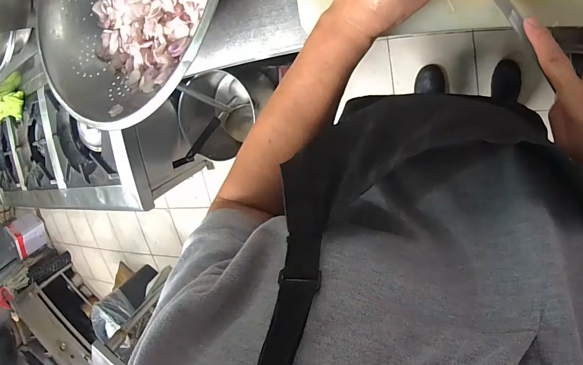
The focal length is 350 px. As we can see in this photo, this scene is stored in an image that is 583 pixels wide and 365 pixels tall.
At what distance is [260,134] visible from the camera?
0.336 meters

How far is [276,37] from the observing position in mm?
410

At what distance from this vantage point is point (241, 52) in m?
0.436

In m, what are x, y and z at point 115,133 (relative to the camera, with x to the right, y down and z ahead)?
(-0.415, -0.103, 0.740)

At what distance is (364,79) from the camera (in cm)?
116.2

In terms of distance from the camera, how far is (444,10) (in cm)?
30.3

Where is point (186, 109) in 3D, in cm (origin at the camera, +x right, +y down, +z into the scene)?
(-29.1, -18.9, 91.4)

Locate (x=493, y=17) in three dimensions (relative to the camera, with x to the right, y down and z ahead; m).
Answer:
(0.196, -0.169, 0.285)

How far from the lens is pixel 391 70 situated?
1.183 meters

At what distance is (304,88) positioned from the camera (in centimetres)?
31.8

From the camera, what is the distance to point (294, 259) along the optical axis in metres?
0.192

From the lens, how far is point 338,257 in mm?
194

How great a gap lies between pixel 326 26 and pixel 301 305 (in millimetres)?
249
